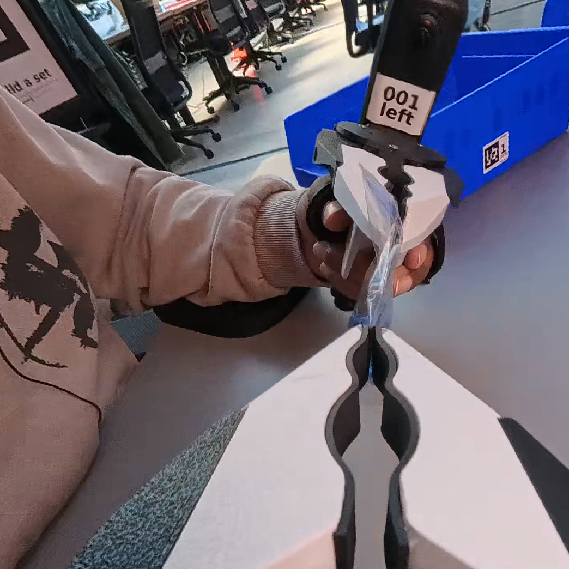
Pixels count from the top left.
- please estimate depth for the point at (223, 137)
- It's about 4154 millimeters away.
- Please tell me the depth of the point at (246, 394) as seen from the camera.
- Around 363 millimeters.
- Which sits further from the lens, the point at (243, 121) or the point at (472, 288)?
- The point at (243, 121) is further away.
